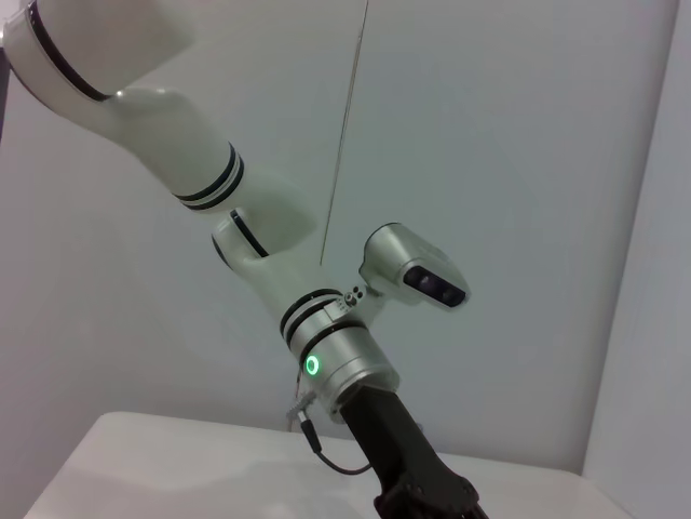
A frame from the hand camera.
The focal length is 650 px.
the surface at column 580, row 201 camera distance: 0.80 metres
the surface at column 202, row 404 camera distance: 0.76 metres
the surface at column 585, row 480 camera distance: 0.84 metres
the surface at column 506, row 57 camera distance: 0.76 metres
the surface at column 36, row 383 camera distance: 0.73 metres
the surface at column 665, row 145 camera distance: 0.79 metres
